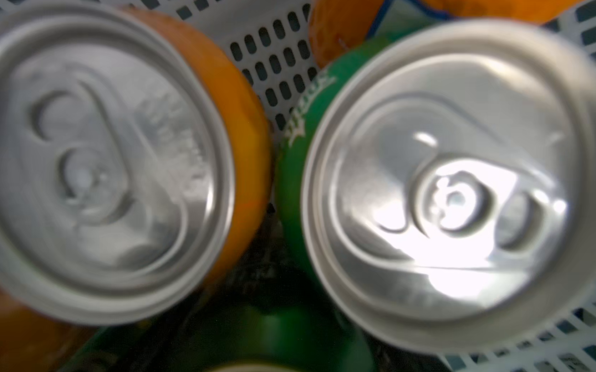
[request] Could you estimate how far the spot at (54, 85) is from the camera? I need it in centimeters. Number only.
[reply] 3.8
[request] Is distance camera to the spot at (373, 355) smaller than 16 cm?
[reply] yes
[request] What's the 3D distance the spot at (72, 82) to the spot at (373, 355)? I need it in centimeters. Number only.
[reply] 8.8
